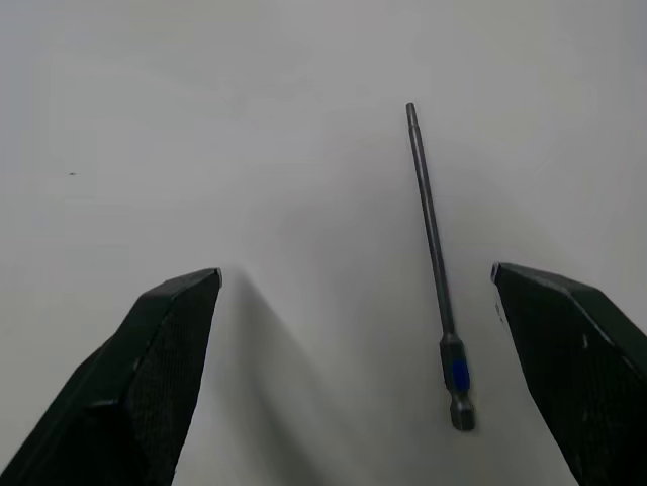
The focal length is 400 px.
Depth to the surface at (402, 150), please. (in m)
0.135
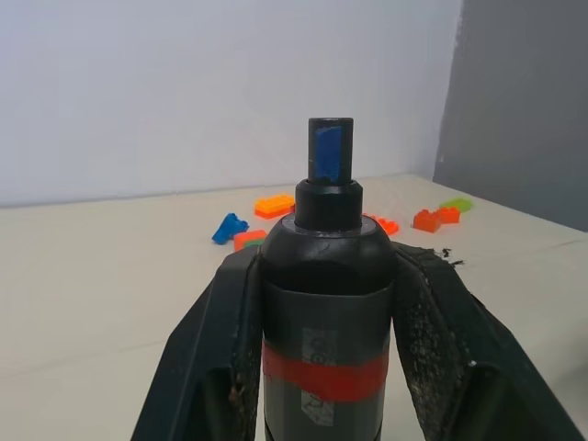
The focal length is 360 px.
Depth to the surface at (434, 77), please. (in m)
0.779
